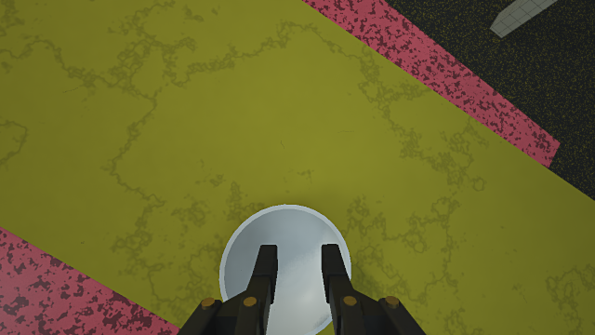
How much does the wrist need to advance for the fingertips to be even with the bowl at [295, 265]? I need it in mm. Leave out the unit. 46
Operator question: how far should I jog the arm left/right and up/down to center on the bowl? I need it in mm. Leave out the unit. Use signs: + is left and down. +3, +35
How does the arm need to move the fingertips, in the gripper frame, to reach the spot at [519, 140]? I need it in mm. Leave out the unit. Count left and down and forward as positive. -212, -52, +121
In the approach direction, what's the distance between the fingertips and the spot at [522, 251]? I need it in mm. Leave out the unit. 83
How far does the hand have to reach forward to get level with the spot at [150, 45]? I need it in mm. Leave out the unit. 88
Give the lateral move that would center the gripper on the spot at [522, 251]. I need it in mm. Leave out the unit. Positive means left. -199
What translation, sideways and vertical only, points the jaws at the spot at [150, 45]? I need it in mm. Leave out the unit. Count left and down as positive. +116, -129
